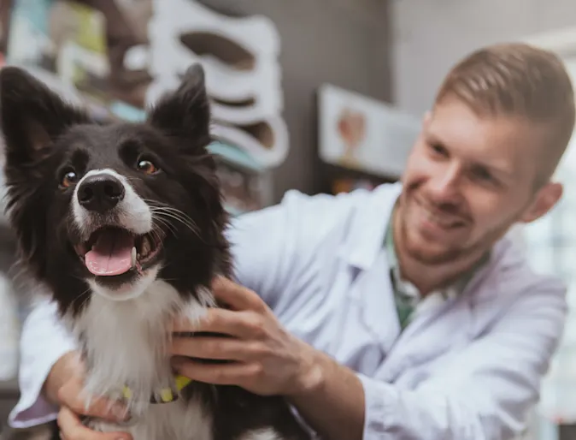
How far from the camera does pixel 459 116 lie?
2.95ft

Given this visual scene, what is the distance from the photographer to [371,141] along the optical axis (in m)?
1.38

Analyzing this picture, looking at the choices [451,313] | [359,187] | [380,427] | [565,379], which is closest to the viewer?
[380,427]

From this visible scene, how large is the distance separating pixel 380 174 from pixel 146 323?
80cm

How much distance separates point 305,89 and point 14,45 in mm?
722

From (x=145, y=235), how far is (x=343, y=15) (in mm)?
991

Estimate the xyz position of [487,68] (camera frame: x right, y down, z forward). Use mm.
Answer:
(303, -231, 915)

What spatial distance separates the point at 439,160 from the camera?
3.05ft

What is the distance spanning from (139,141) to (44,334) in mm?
356

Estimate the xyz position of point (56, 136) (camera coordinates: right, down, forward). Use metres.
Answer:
(-0.28, -0.10, 0.73)

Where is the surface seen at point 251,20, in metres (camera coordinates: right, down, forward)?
(-0.10, -0.53, 1.61)

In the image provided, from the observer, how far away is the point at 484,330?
3.27 ft

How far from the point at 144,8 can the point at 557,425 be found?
1.29 meters

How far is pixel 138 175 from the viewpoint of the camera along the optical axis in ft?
2.19

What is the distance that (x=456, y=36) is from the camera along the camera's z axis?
1.16 m

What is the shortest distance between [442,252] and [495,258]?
0.45ft

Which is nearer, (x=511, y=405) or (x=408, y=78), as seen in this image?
(x=511, y=405)

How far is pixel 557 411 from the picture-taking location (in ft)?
3.87

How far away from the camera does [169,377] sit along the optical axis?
725mm

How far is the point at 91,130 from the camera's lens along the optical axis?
71 cm

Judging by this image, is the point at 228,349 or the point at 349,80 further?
the point at 349,80

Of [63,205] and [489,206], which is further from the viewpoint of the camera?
[489,206]

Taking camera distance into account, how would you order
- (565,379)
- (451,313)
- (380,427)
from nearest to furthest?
(380,427) → (451,313) → (565,379)
